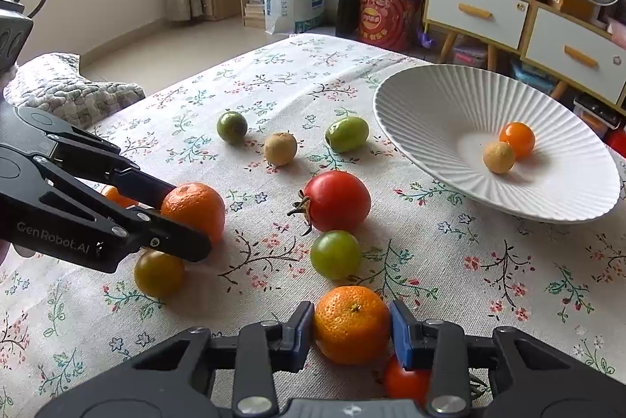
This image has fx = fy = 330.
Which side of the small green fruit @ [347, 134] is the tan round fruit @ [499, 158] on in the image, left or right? Right.
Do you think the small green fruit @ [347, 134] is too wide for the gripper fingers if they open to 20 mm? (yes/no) Yes.
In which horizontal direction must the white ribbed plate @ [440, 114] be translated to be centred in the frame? Left.
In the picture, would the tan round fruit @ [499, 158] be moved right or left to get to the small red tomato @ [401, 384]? Left.
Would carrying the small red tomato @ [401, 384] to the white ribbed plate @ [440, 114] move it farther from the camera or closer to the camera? Farther.
